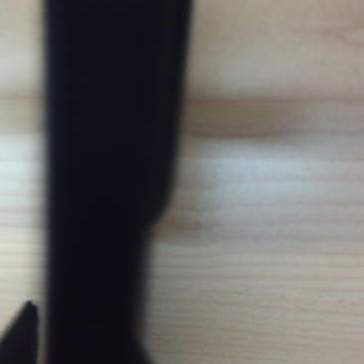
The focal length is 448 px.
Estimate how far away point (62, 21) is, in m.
0.112
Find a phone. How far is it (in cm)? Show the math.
Pixel: (112, 106)
Opposite edges: (46, 146), (176, 146)
Span in the image = 176 - 46 = 130 px
Physical span: about 3.6 cm
Distance = focal length * physical span / span in the image = 448 * 3.6 / 130 = 12.4 cm
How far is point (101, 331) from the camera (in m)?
0.143
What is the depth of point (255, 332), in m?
0.142
